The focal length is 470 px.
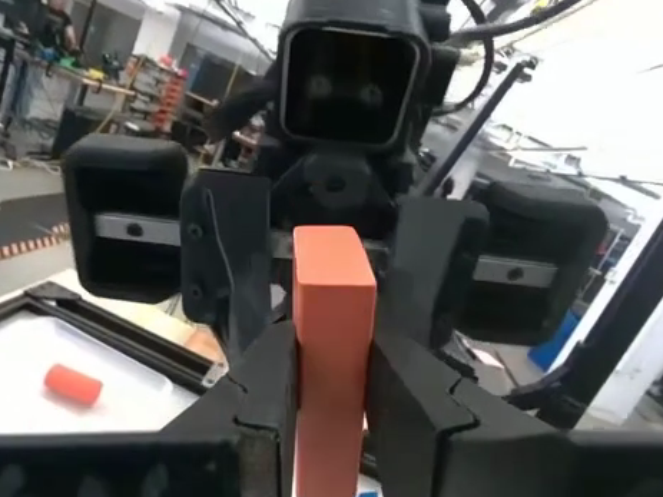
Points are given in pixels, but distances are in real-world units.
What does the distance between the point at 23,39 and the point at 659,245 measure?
170.46 inches

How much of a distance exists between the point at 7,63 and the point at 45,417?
14.075 feet

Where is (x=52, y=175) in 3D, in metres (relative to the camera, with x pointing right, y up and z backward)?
(-2.267, 0.594, -3.552)

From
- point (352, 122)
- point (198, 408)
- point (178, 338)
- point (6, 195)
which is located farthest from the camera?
point (6, 195)

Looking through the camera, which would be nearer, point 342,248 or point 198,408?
point 198,408

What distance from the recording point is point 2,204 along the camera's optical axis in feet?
8.940

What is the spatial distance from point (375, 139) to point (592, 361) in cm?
53.1

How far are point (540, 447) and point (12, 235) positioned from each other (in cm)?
301.8

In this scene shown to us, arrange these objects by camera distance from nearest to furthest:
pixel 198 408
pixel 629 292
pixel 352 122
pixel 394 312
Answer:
1. pixel 198 408
2. pixel 394 312
3. pixel 352 122
4. pixel 629 292

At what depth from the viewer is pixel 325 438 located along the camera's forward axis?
0.331 feet

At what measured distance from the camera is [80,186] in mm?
157

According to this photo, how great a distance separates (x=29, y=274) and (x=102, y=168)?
2.489 m

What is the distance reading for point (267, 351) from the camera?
0.276ft

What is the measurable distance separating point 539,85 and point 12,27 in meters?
4.609

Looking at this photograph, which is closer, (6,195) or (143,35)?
(6,195)

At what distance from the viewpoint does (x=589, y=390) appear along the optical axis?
58.2 cm

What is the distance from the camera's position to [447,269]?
148 millimetres

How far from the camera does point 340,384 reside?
97mm

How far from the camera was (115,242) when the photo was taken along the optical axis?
0.169 metres

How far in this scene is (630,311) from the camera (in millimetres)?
561

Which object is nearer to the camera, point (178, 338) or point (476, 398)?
point (476, 398)

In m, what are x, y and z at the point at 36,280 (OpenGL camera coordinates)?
(-1.478, -0.157, -2.177)

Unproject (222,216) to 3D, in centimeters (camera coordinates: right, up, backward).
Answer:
(-3.5, 1.0, -14.7)
